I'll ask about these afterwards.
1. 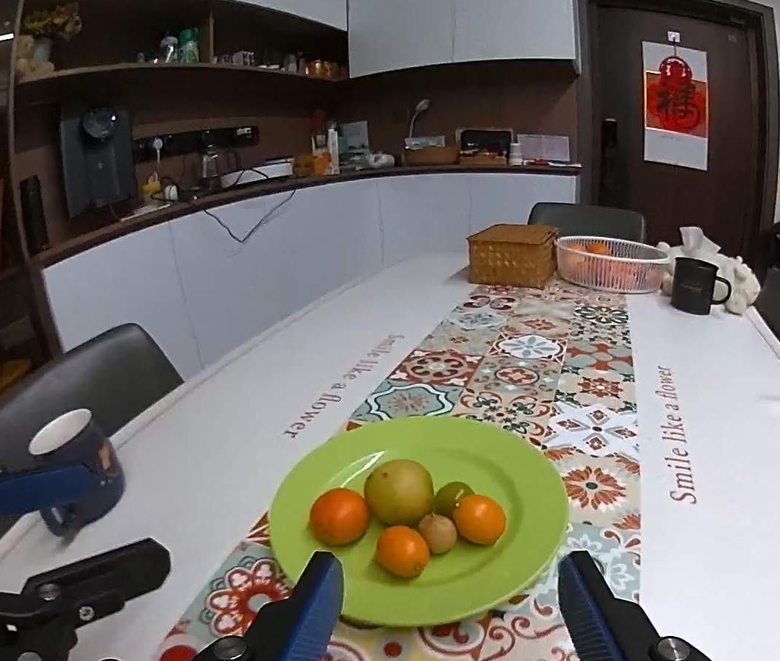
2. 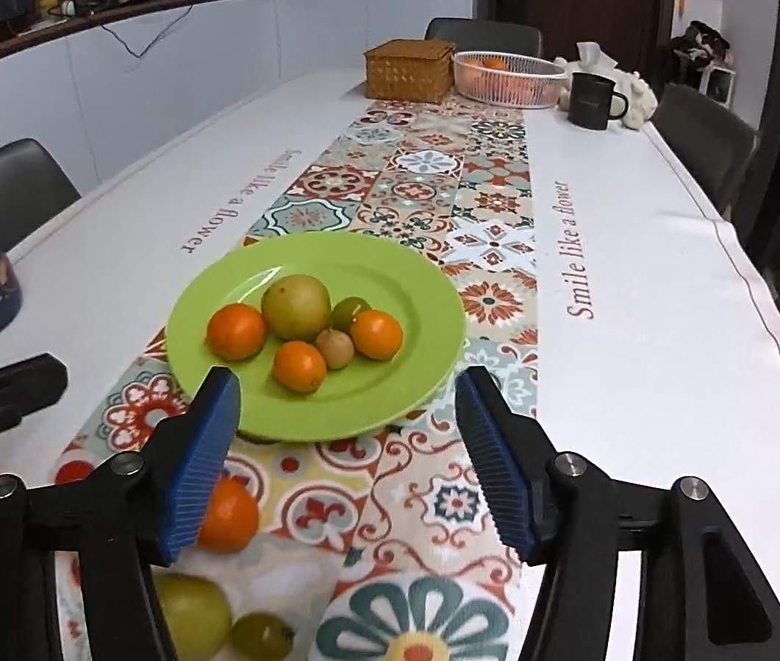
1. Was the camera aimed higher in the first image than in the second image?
Yes.
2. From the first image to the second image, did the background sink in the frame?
No.
